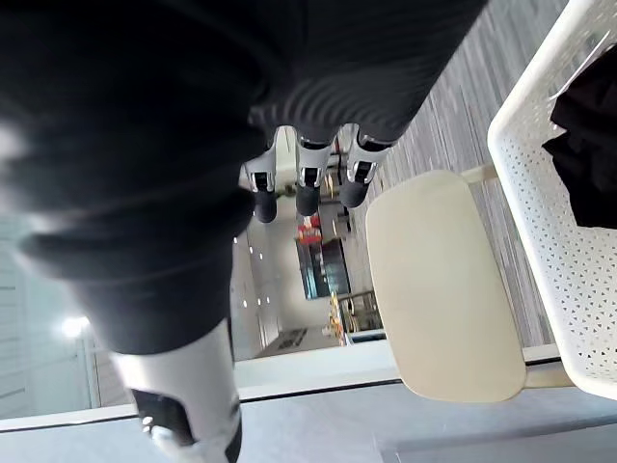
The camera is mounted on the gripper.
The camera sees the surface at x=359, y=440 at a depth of 22.1 inches.
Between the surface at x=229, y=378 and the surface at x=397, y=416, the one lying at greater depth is the surface at x=397, y=416.
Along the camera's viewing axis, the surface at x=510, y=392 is 15.7 inches out.
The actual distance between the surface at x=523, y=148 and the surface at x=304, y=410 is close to 23.2 inches.
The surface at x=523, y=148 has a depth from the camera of 15.6 inches.
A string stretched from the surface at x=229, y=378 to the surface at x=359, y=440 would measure 24.5 inches.
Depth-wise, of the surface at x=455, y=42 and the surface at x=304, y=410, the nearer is the surface at x=455, y=42.
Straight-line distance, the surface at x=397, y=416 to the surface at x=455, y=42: 25.2 inches.
